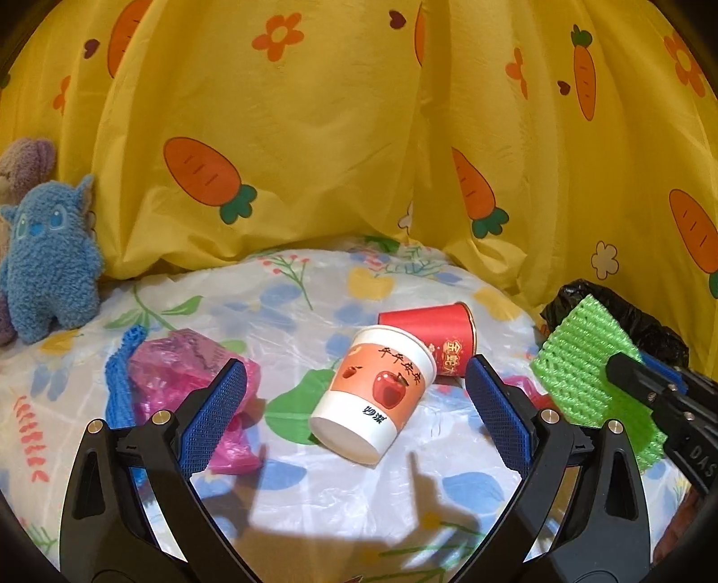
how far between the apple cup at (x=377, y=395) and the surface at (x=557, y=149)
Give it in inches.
approximately 19.6 inches
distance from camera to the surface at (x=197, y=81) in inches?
approximately 9.8 inches
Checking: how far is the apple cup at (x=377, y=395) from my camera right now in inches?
approximately 6.0 inches
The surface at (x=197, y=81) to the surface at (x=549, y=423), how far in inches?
approximately 18.3 inches
